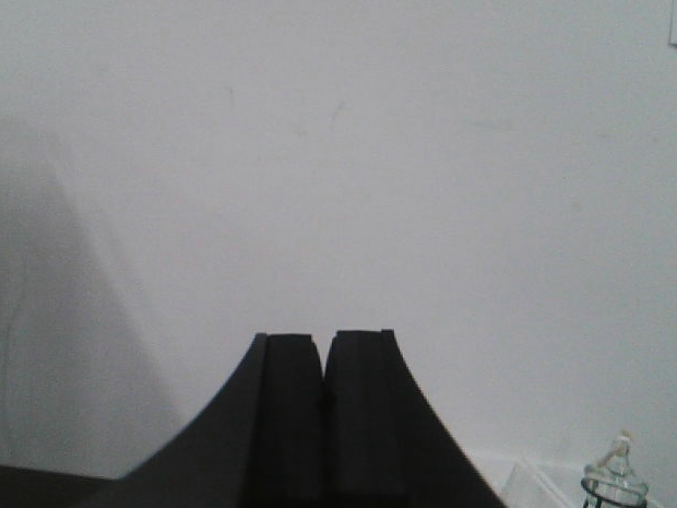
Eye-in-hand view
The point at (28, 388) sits 81.3 centimetres from the camera.
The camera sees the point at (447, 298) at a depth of 86.5 centimetres.
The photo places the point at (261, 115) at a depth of 83.1 centimetres.
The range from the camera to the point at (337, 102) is 83.9 centimetres.
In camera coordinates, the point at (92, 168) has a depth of 81.4 centimetres.
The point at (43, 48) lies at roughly 80.4 centimetres from the camera.
